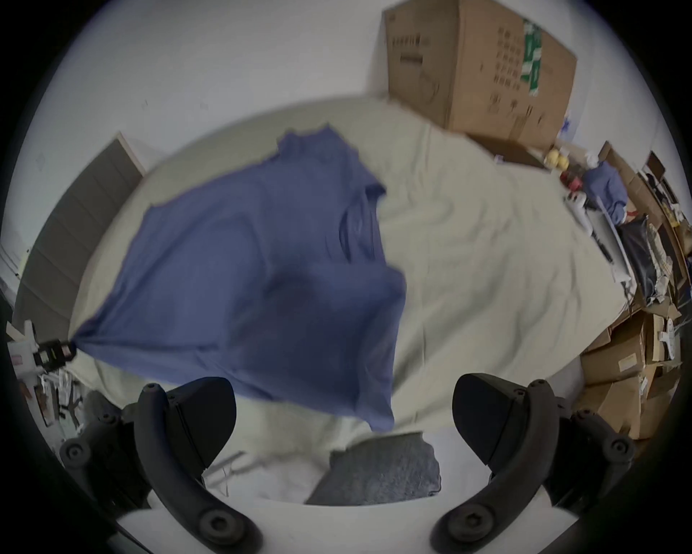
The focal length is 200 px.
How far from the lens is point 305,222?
0.291 metres

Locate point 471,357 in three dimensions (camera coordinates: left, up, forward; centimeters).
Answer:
(-13.4, -8.5, 18.1)

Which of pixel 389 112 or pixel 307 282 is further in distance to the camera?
pixel 389 112

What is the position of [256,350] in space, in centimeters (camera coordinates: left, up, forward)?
(9.8, -8.0, 20.3)

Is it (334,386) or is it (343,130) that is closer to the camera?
(334,386)

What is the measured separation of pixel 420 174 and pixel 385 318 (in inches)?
11.04

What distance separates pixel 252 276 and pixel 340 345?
0.483 ft

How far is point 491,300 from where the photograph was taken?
21.0 cm

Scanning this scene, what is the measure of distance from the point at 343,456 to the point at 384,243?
24.9 centimetres

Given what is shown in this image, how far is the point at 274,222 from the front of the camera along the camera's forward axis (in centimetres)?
29.8

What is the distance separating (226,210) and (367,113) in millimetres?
546

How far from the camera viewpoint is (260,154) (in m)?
0.439

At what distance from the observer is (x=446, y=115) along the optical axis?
16.32 inches

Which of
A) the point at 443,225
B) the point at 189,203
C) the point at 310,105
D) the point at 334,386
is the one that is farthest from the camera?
the point at 310,105

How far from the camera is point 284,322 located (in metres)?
0.218

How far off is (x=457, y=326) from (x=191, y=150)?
1.148m

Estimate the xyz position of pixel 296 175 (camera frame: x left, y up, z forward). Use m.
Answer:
(0.097, 0.199, 0.360)

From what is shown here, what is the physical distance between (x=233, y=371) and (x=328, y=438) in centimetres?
12.3

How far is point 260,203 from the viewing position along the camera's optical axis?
0.327 metres

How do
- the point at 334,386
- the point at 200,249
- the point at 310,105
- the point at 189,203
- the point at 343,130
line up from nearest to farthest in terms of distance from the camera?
the point at 334,386
the point at 200,249
the point at 189,203
the point at 343,130
the point at 310,105

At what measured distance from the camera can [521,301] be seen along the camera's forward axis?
20.2 cm

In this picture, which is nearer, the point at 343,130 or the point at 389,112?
the point at 343,130

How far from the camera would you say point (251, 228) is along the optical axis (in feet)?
0.980
